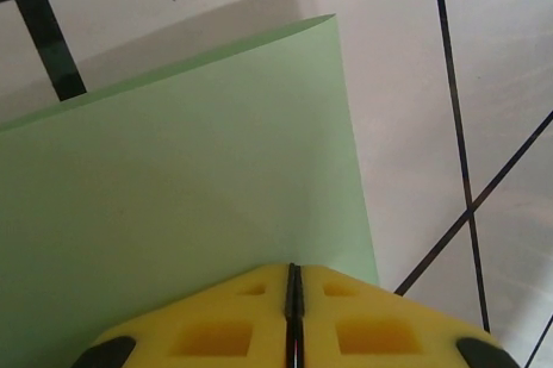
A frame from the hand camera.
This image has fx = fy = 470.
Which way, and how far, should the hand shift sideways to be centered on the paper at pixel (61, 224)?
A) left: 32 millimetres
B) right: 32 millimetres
A

